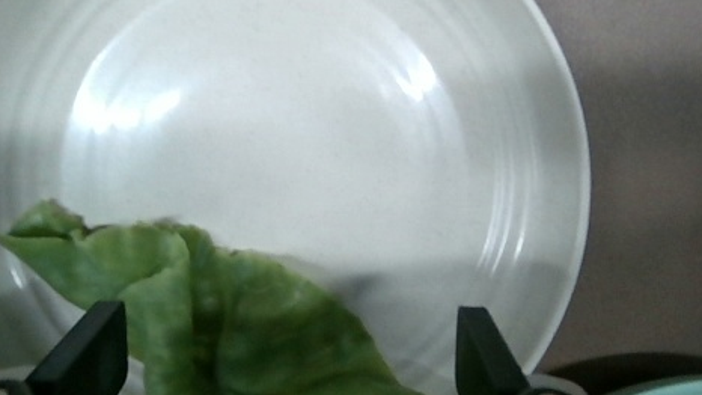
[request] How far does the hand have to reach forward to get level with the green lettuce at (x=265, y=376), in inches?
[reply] 0.6 in
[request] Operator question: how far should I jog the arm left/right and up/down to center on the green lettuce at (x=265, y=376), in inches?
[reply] 0.4 in left, 0.8 in down
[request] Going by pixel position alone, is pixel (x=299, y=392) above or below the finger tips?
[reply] below
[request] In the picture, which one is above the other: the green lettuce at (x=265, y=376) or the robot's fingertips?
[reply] the robot's fingertips
